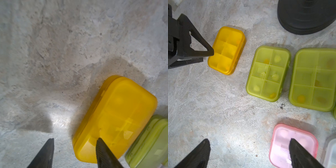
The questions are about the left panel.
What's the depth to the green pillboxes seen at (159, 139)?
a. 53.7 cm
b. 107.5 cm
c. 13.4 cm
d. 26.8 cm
c
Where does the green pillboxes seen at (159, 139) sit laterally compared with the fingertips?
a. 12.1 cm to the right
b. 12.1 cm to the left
a
